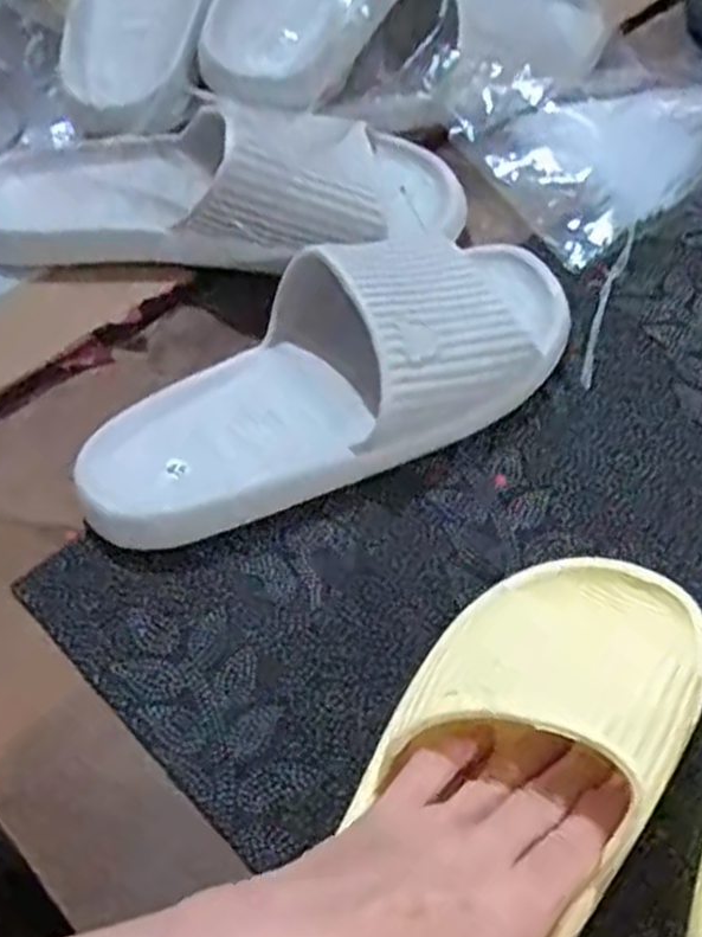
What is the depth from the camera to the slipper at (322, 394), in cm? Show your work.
Edges: (72, 475), (559, 282)
Actual size across the view ≈ 25.7 cm
Apparent size = sqrt((559 - 72)^2 + (475 - 282)^2) = 524 px
Focal length ≈ 920 px
Depth = focal length * actual size / apparent size = 920 * 25.7 / 524 = 45.1 cm
